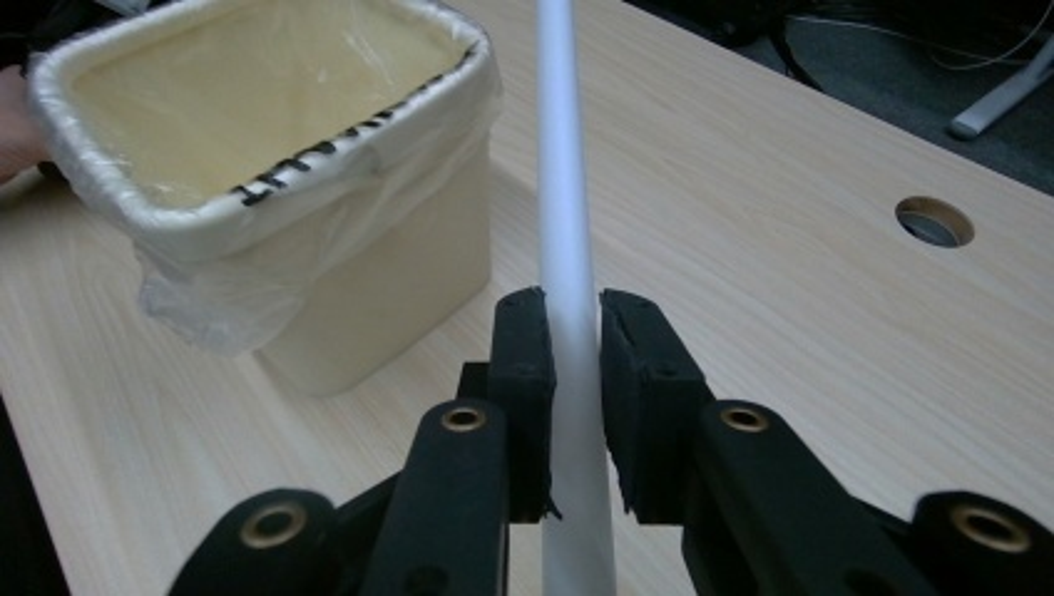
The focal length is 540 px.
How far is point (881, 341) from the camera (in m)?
0.313
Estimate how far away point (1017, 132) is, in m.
1.387
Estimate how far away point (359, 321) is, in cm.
26.6
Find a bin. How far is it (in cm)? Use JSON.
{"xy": [264, 127], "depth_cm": 32.4}
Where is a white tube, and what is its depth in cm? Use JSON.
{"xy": [575, 537], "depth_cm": 8.4}
